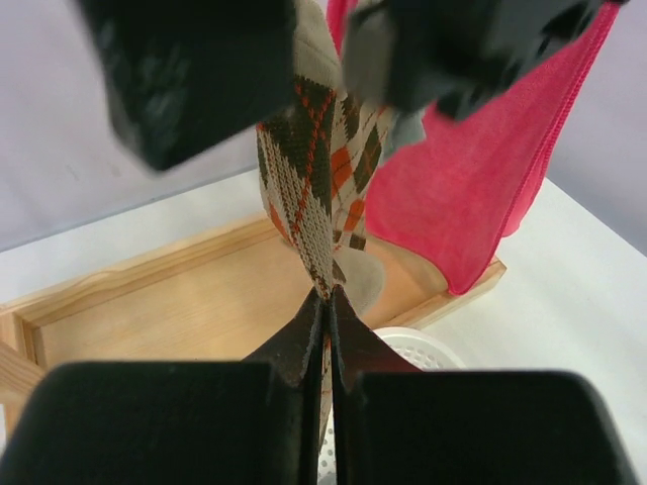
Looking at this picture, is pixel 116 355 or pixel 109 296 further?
pixel 109 296

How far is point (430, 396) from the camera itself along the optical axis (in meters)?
0.033

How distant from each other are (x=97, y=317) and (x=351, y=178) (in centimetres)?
46.1

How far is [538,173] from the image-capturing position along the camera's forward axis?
38.2 centimetres

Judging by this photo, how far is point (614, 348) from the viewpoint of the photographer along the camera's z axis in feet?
1.702

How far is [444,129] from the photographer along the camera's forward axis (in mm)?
395

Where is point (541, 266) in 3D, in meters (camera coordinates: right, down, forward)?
(0.320, 0.033, 0.594)

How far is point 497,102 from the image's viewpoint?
0.348m

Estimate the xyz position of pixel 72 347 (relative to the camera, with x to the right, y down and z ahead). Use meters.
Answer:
(-0.301, 0.121, 0.460)

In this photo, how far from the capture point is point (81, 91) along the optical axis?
471mm

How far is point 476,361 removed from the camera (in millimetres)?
492

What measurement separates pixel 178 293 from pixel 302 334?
1.503 feet

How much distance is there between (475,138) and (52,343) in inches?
20.56

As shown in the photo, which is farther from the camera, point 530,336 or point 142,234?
point 142,234

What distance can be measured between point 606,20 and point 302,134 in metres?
0.276

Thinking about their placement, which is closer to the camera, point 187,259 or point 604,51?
point 187,259

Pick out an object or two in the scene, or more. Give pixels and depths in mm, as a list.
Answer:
- sock [313,192]: 127 mm

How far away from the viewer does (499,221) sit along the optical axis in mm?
410
